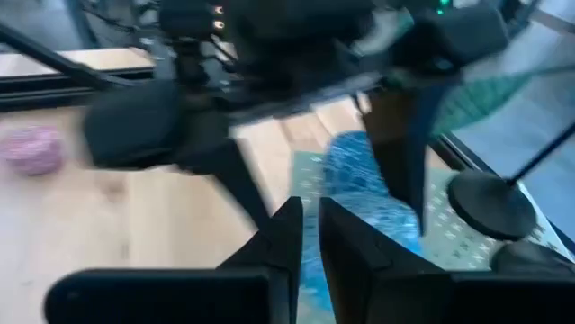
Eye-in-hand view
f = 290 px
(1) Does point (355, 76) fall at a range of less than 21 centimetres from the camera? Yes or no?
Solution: Yes.
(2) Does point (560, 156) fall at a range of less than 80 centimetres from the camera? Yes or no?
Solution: No.
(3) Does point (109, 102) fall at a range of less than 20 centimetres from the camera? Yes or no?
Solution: Yes.
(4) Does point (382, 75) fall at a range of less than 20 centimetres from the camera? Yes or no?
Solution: Yes.
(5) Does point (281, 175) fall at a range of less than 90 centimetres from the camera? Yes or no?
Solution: Yes.
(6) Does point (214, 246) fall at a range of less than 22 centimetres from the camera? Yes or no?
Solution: No.
